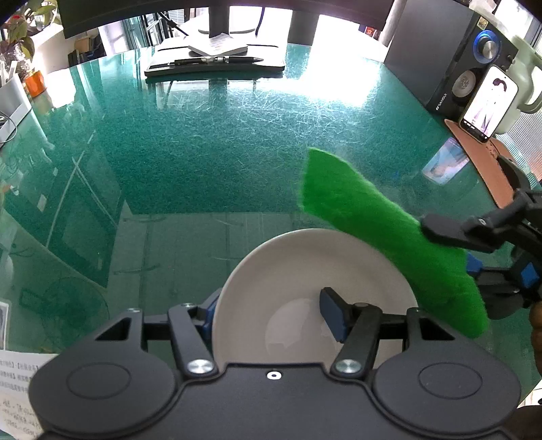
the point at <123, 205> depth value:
7.9 inches.
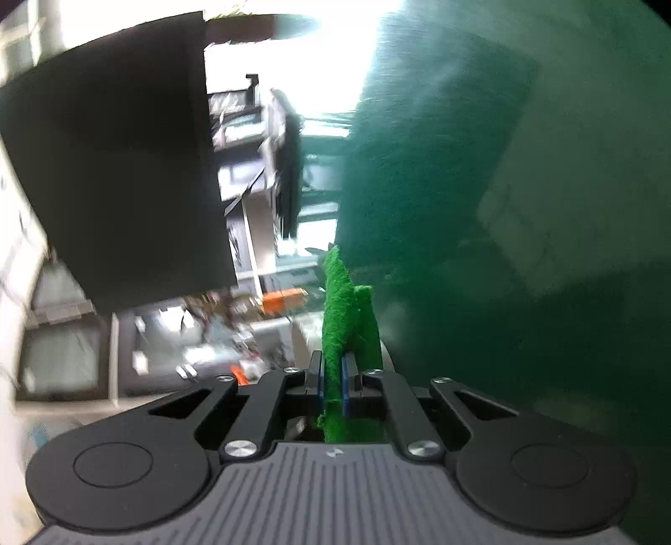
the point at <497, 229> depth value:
4.0 inches.
